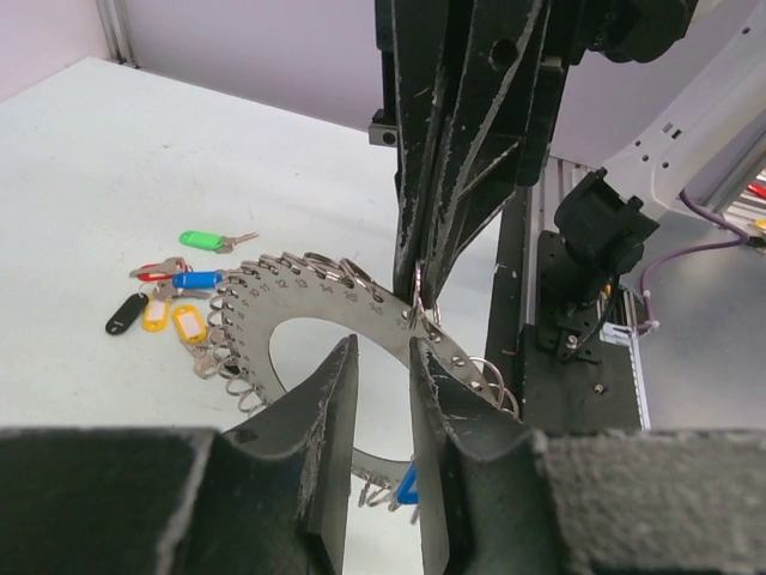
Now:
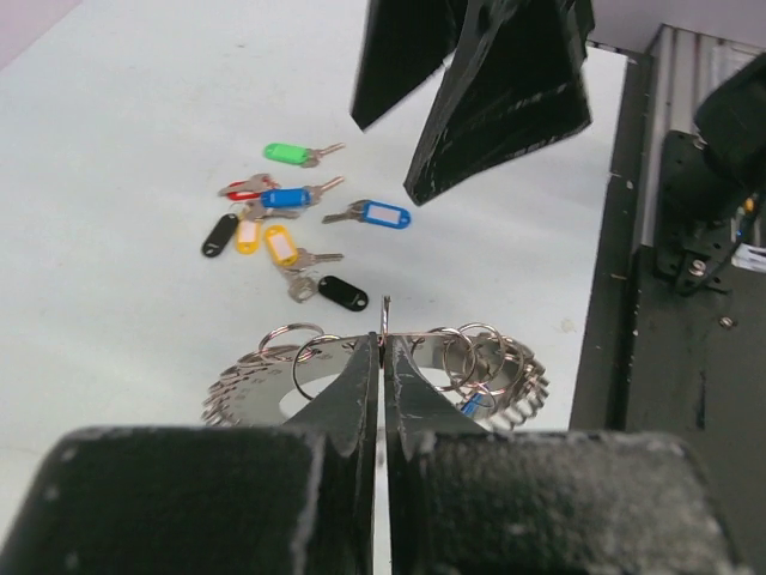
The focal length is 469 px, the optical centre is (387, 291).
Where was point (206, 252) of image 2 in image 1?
[110, 329]
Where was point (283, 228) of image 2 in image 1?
[193, 307]
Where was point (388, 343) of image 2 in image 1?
on the gripper
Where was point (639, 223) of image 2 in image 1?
[523, 306]
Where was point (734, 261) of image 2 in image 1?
[601, 337]
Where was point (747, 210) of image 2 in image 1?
[607, 293]
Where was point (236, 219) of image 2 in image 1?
[145, 298]
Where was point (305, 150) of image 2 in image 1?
[220, 237]
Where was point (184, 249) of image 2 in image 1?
[87, 327]
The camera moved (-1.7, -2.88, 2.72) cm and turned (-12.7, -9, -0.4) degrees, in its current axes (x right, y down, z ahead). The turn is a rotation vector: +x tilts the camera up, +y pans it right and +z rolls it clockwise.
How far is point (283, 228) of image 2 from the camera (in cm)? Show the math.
Same point in image 1: (193, 307)
Lens distortion: small
With the camera's turn undone = (193, 307) rotated by (12.7, 9, 0.4) degrees = (273, 203)
Shift in y = 203 - 228 = -25 px
Pixels from centre = 203 - 291 = -88 px
Depth = (focal length × move down - pixels from centre × move ahead) / shift = (469 × (-2.88) - (-88) × 2.72) / (-25) = (-1350.72 - (-239.36)) / (-25) = -1111.36 / (-25) = 44.5 cm
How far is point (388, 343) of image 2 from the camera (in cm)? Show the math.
Same point in image 1: it moves with the camera, so can't triangulate
Depth by eye ≈ 13.9 cm
